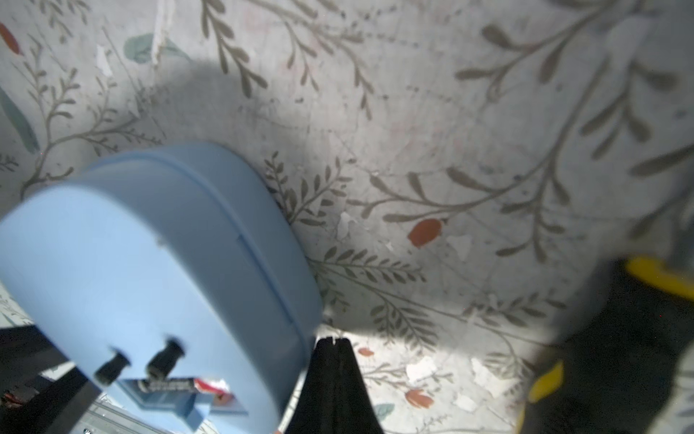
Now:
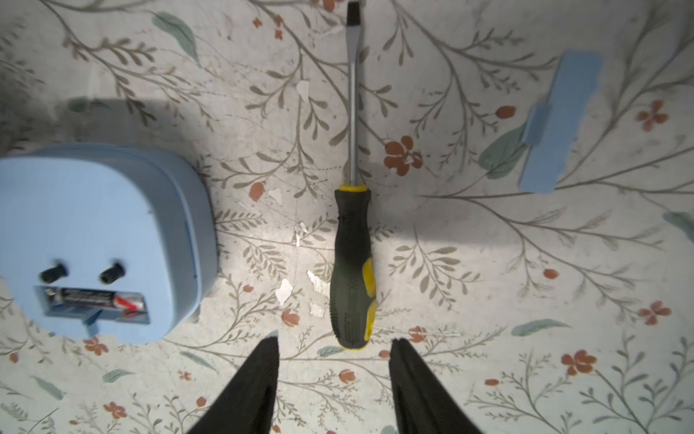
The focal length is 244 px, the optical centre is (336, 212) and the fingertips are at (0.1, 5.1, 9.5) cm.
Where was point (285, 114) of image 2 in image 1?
[547, 97]
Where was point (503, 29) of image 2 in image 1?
out of view
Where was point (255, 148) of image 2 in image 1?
[449, 160]
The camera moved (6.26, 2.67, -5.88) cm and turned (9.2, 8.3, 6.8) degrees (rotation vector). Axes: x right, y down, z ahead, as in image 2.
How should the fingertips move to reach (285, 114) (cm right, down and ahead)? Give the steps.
Same point in image 1: (547, 97)
Lens distortion: small
Corrected for the turn = (547, 97) rotated by (-9.2, -8.3, -6.8) degrees = (471, 132)
Disparity in x = 471 − 285 = 186 px
Pixels from centre = 471 − 336 = 135 px
Depth = (focal length × move right − pixels from centre × move ahead) / disparity = (244 × 6.26 − 135 × (-5.88)) / 186 = (1527.44 − (-793.8)) / 186 = 2321.24 / 186 = 12.5 cm
Right of the camera ≈ -2.6 cm
Down from the camera ≈ -4.7 cm
Offset = (right, down, depth) − fingertips = (-2.6, -4.7, 12.5) − (0.1, 5.1, 9.5) = (-2.7, -9.8, 3.0) cm
Is that point where the fingertips would close? no
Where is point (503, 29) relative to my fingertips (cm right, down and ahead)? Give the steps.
Same point in image 1: out of view, so can't triangulate
Estimated depth ≈ 10.6 cm
Right of the camera ≈ 7.3 cm
Down from the camera ≈ -7.4 cm
Offset = (right, down, depth) − fingertips = (7.3, -7.4, 10.6) − (0.1, 5.1, 9.5) = (7.2, -12.5, 1.1) cm
Is that point where the fingertips would close? no
